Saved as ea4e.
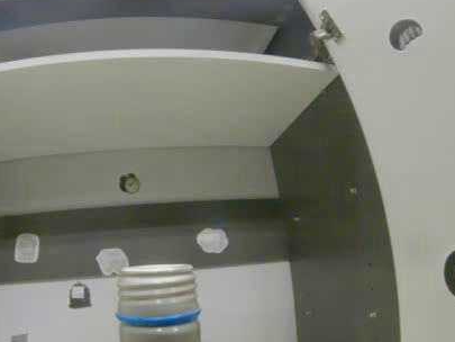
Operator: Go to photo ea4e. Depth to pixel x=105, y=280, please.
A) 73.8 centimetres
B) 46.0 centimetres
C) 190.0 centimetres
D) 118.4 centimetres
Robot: B
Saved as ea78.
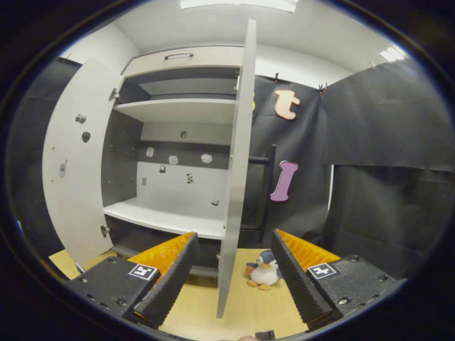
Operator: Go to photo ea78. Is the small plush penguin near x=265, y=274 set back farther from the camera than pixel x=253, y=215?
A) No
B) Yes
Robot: A
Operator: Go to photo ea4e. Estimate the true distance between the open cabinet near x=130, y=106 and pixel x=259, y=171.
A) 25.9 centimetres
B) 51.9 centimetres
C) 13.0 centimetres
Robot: A
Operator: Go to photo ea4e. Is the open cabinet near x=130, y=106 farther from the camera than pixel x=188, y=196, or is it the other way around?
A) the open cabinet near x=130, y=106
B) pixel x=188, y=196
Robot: B
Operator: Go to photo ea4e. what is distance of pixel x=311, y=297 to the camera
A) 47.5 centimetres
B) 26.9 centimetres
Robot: A
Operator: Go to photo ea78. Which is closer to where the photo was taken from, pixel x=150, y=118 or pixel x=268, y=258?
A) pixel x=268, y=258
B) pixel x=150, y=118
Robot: A
